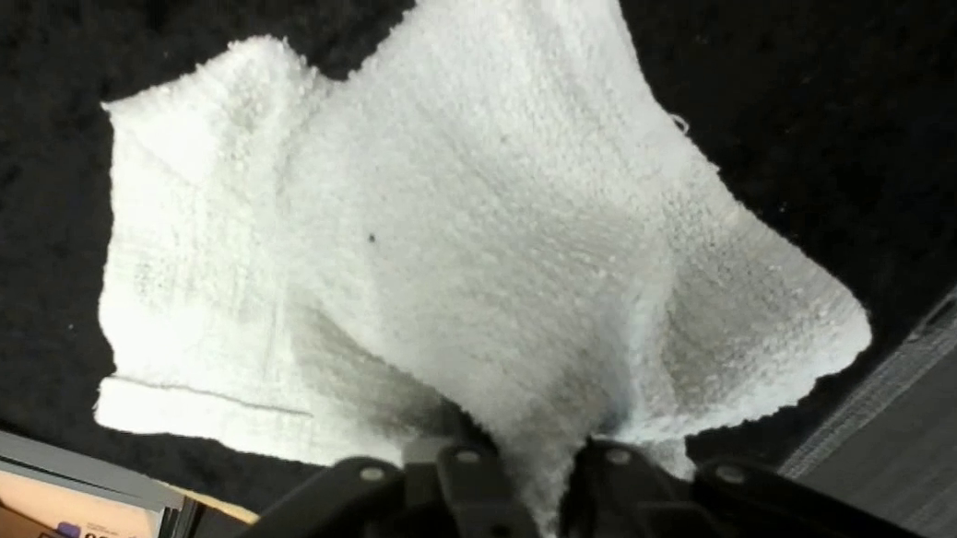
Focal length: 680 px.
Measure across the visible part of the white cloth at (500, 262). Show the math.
Physical size ≈ 18.9 cm
Endpoints: (108, 262), (812, 262)
Size in pixels = 812 − 108 = 704 px
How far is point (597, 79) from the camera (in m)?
0.166
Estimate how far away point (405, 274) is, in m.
0.164
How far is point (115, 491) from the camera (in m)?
0.686
